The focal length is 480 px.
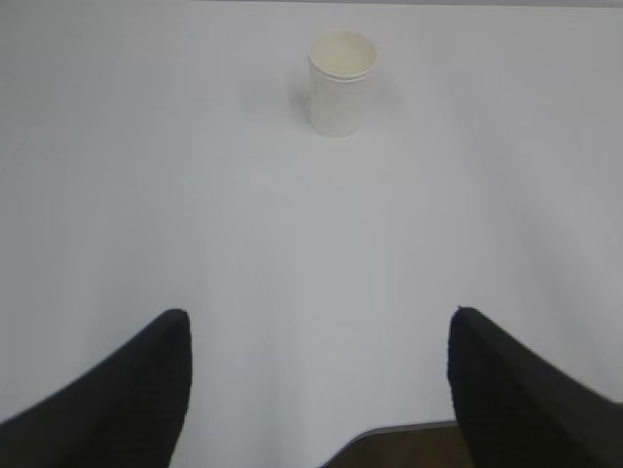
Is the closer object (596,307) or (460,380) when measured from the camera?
(460,380)

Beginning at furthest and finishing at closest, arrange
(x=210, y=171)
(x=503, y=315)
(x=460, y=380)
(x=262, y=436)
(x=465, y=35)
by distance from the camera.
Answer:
(x=465, y=35), (x=210, y=171), (x=503, y=315), (x=262, y=436), (x=460, y=380)

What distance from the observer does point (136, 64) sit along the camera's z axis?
566 mm

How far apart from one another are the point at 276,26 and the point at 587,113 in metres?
0.398

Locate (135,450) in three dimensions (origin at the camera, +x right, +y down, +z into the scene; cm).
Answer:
(-3.0, 4.0, 8.3)

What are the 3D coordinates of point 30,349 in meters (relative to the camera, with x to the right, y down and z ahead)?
(-0.207, 0.097, 0.357)

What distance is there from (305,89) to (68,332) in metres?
0.356

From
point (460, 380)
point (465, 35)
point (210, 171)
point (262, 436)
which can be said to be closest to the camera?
point (460, 380)

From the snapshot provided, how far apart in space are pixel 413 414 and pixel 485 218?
0.206 m

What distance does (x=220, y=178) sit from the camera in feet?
1.547

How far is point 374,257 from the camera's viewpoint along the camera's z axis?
0.428m

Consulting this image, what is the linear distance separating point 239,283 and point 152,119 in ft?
0.734

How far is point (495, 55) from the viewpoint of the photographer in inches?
24.81

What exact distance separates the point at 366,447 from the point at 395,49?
481 mm

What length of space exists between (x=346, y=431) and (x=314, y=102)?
310 mm

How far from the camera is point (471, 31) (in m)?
0.659

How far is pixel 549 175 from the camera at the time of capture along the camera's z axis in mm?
505

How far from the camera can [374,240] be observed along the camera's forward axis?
44.0 cm

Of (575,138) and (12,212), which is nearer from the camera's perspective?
(12,212)

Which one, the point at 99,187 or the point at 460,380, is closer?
the point at 460,380

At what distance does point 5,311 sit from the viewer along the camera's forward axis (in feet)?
1.225

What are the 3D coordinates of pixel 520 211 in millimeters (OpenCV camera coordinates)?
(205, -7, 473)

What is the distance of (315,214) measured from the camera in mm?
454
